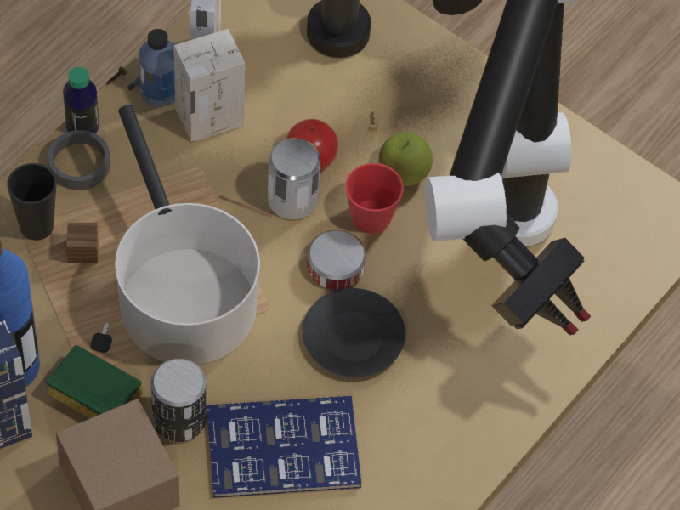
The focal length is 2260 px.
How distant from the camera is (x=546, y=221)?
328.3 cm

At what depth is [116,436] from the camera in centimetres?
299.8

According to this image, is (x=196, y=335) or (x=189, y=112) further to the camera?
(x=189, y=112)

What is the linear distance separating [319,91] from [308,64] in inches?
2.13

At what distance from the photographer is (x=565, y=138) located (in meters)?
3.137

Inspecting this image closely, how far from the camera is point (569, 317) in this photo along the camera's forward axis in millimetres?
3238

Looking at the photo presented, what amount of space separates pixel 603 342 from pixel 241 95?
642 mm

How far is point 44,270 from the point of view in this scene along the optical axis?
10.620 ft

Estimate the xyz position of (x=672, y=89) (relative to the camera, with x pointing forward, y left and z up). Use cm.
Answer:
(463.4, -68.3, 34.0)

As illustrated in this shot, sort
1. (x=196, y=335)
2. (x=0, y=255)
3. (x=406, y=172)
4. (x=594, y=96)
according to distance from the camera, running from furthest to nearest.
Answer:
(x=594, y=96)
(x=406, y=172)
(x=196, y=335)
(x=0, y=255)

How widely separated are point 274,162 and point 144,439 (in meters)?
0.471

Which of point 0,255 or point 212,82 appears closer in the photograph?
point 0,255

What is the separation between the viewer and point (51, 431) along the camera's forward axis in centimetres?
310.0

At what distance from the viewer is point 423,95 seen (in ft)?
11.282

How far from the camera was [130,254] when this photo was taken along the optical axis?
318.9 cm

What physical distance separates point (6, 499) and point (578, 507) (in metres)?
1.393

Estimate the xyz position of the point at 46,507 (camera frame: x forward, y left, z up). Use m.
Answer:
(3.038, 0.395, -0.340)
